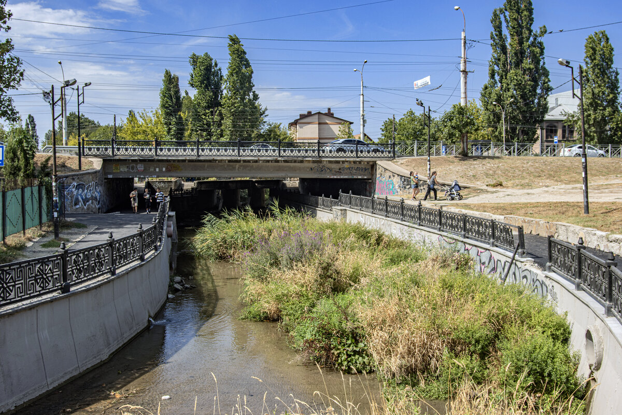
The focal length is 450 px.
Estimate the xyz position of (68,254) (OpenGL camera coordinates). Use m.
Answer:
(-4.53, -0.88, -8.48)

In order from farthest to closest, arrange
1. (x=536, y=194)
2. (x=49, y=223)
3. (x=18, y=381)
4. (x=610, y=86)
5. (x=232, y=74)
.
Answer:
1. (x=232, y=74)
2. (x=610, y=86)
3. (x=536, y=194)
4. (x=49, y=223)
5. (x=18, y=381)

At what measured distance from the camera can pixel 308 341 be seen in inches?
366

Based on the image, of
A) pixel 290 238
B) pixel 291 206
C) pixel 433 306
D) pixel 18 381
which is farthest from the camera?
pixel 291 206

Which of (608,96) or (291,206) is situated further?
(608,96)

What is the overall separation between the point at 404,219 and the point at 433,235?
2619 mm

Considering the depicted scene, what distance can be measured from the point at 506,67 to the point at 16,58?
43.5 metres

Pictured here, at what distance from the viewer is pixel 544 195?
2369cm

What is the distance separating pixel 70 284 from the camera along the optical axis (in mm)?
8344

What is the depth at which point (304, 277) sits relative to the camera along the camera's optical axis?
11805mm

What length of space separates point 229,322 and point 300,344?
10.9 ft

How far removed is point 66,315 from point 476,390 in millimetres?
6825

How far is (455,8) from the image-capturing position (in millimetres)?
37312

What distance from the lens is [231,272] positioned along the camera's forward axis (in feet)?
62.4

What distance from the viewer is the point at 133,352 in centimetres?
970

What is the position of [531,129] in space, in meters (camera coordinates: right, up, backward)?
(23.07, 8.11, -47.50)

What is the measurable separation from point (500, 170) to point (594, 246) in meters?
21.5

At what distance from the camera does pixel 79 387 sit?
25.4 feet

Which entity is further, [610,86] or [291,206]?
[610,86]

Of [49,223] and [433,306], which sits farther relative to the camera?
[49,223]

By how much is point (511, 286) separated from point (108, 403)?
23.9 feet

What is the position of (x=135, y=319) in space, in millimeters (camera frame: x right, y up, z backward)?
(-4154, -2649, -10719)

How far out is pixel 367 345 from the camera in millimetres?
8656
